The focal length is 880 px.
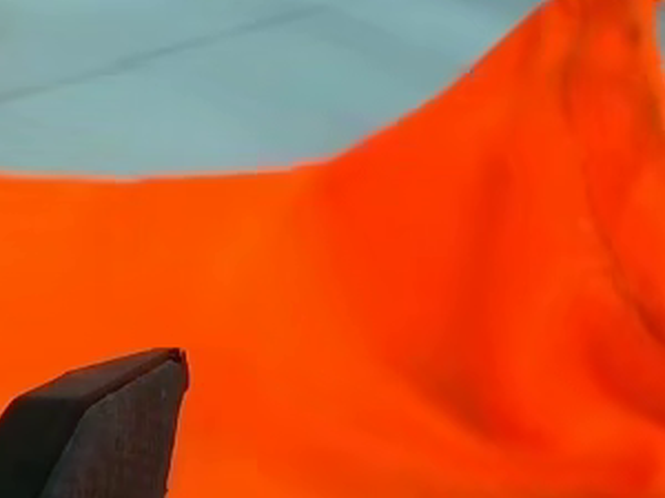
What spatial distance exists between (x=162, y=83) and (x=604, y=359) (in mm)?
259

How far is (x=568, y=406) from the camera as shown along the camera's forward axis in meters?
0.129

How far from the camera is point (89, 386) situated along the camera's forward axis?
0.083 m

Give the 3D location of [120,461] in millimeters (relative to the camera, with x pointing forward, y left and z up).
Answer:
(81, 20, -20)

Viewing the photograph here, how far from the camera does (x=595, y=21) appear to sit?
0.141 m

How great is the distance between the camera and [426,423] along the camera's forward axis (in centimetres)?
14.4

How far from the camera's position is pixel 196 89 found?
0.350m

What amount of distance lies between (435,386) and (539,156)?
0.042 m

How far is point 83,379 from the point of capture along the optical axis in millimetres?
88

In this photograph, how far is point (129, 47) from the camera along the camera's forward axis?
374 mm

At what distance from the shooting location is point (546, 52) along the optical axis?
5.79 inches

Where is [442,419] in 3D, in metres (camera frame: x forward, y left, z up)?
(0.143, -0.018, -0.028)

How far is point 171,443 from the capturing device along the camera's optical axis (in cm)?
9.7

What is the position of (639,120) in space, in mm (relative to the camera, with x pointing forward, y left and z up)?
(132, -47, 20)

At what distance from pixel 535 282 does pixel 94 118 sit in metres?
0.218
